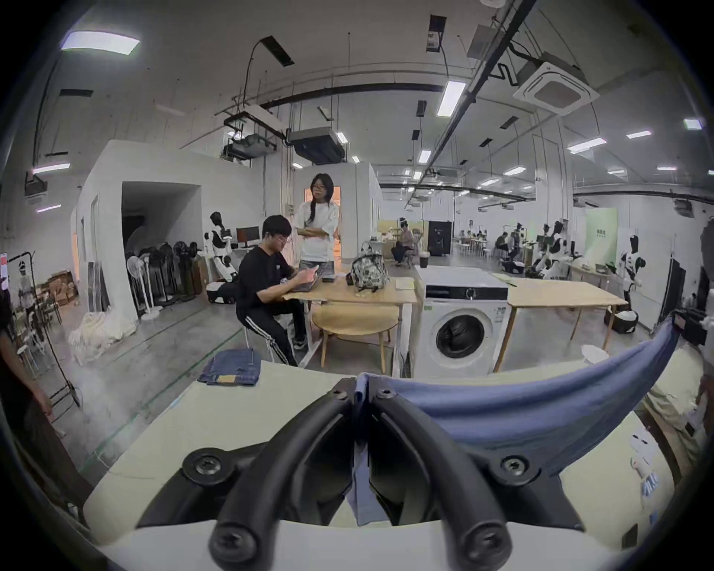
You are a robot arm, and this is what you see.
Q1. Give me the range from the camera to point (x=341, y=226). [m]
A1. 6.18 m.

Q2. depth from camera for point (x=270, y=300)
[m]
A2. 1.37 m.

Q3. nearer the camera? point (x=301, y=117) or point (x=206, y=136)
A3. Point (x=206, y=136).

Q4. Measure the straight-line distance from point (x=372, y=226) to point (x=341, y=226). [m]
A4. 0.98 m.

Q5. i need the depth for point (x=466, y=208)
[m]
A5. 7.20 m.

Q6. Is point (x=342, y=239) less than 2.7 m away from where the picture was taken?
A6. No.

